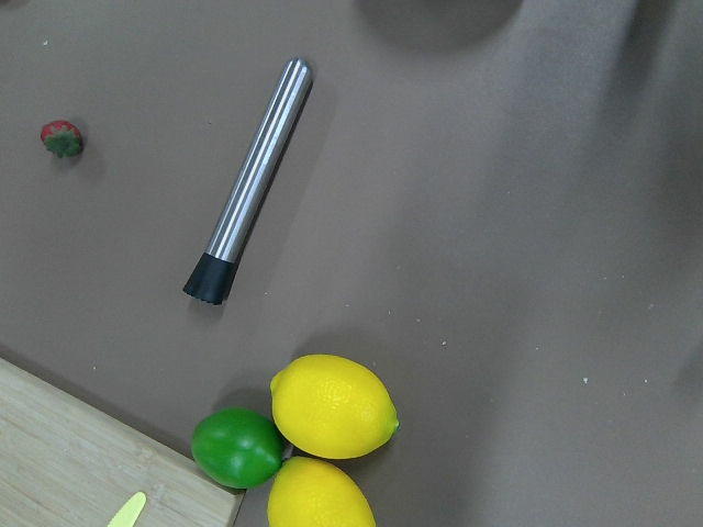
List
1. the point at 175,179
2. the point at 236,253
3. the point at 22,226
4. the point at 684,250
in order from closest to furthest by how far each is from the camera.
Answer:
the point at 684,250 < the point at 236,253 < the point at 175,179 < the point at 22,226

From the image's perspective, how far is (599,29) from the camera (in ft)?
1.204

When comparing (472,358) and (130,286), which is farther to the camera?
(130,286)

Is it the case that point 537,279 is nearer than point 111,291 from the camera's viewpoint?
Yes

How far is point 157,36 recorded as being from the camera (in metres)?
0.460

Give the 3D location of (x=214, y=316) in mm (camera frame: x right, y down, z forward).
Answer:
(-114, 45, 419)

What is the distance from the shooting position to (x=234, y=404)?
1.333ft

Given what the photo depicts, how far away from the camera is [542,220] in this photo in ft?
1.192

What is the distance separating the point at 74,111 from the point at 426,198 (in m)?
0.343

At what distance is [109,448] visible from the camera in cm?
41.3

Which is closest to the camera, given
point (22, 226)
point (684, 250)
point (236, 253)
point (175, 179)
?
point (684, 250)

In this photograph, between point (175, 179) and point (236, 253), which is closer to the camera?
point (236, 253)

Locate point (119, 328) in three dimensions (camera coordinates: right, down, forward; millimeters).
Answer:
(-202, 58, 440)

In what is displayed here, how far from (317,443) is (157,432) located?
0.547 ft

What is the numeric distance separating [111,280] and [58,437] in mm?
138

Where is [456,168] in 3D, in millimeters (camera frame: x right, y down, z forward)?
(78, -70, 382)

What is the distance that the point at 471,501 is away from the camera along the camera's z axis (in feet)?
1.168

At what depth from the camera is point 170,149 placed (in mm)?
445

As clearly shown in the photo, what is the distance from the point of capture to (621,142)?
0.356m

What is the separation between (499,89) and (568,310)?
0.170 meters

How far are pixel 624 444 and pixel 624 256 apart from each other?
126mm

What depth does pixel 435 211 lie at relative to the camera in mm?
383

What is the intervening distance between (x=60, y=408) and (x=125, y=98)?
0.279 m
